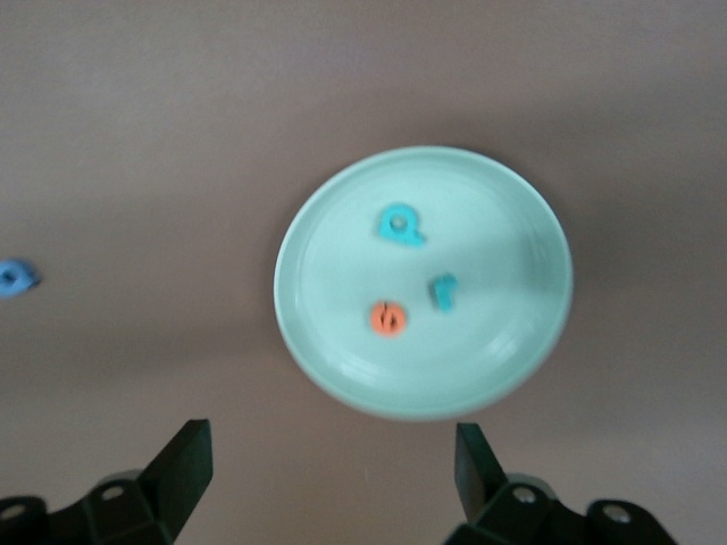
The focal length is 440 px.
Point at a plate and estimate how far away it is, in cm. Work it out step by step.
Position in the image: (425, 269)
Opposite edges: (274, 283), (571, 283)
Span in the image = 571 - 274 = 297 px
Actual span: about 19.6 cm
Depth = focal length * actual span / span in the image = 440 * 19.6 / 297 = 29.0 cm
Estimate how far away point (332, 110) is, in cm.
27.7
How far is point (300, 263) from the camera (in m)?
0.301
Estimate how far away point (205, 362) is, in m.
0.350
